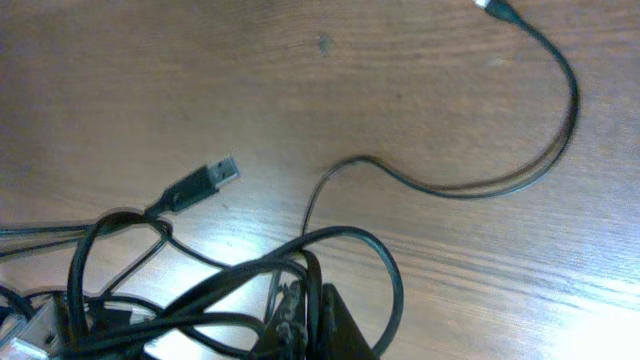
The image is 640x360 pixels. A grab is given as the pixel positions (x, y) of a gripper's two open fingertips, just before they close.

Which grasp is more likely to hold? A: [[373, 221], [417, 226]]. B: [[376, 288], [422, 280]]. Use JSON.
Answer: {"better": "B", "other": "misses"}

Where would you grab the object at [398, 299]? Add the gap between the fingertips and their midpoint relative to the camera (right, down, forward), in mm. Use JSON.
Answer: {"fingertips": [[367, 279], [429, 270]], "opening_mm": 57, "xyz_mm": [69, 83, 281]}

